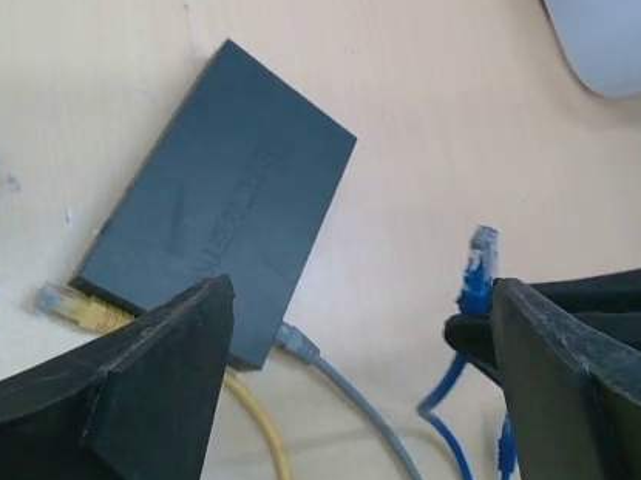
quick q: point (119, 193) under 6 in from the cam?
no
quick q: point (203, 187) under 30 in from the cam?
yes
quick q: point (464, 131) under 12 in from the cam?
no
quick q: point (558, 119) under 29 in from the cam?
yes
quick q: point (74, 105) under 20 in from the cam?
yes
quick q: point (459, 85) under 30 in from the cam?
yes
